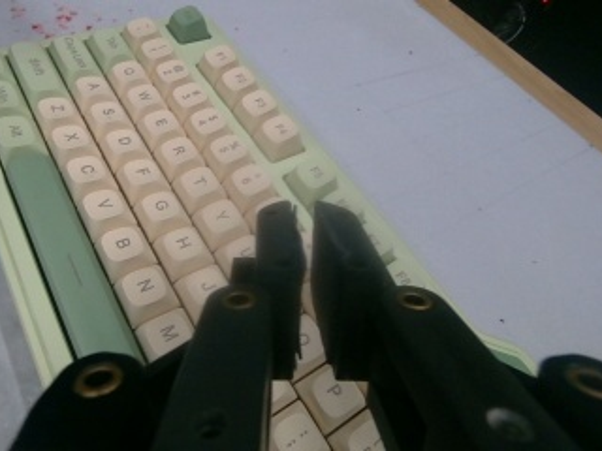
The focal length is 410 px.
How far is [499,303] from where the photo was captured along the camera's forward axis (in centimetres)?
21.6

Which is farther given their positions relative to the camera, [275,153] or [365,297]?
[275,153]

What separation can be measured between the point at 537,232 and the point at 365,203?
14.1 cm

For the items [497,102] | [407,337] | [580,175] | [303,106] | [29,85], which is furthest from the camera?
[497,102]

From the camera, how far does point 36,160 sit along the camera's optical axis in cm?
15.3

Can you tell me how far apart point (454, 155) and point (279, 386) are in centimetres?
20.9

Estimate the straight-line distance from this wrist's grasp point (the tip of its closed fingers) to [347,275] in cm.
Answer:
3.6

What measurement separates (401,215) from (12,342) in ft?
0.629

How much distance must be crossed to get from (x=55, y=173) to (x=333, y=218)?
121mm

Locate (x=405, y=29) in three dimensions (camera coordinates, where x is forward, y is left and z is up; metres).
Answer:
(0.366, -0.091, 0.173)

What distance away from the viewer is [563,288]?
0.768ft

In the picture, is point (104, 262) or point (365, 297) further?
point (104, 262)

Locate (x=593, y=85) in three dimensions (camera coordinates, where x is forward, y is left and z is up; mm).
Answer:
(1493, -1010, 487)

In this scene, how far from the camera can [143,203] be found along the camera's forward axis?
0.153 m

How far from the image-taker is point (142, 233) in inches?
5.86

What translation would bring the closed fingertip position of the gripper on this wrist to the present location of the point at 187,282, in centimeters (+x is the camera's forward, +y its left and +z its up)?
(2.7, 4.0, -1.2)

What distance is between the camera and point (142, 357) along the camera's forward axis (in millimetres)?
127

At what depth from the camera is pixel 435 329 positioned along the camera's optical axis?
6.7 cm

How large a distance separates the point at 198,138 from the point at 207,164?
0.014 metres

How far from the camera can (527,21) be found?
1642 mm

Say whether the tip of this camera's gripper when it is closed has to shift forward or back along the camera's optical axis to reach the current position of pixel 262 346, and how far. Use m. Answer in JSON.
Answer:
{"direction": "back", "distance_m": 0.050}

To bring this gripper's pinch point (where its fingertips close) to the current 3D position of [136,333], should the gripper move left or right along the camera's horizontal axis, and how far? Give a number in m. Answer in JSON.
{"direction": "left", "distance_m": 0.055}

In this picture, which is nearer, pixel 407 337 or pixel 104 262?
pixel 407 337

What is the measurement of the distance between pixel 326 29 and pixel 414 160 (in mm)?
144

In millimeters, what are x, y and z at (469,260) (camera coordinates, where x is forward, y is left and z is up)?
(227, -90, -19)

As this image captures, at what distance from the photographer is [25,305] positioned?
0.129m

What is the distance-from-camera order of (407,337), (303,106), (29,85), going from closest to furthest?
(407,337) < (29,85) < (303,106)
